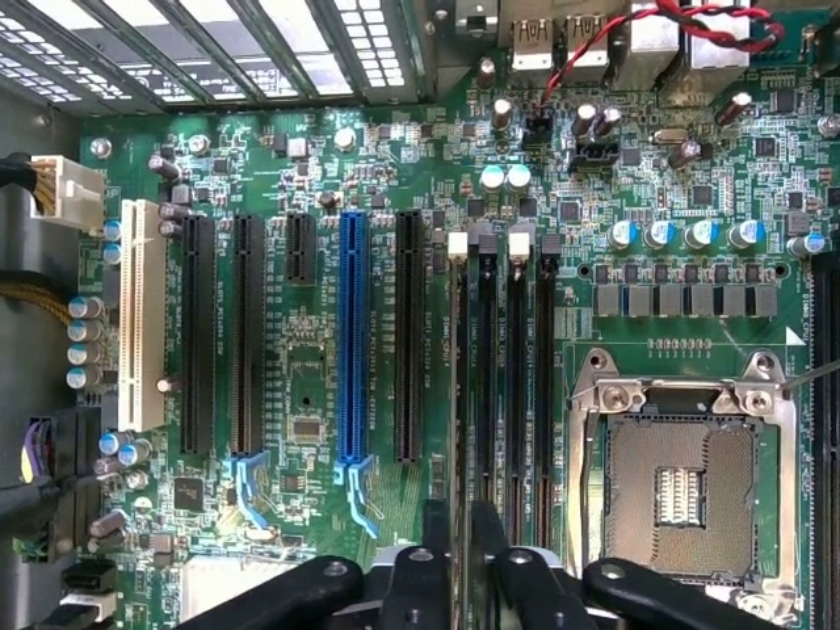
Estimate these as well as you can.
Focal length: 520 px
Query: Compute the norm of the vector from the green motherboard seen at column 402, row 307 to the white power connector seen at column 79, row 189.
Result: About 5.0 in.
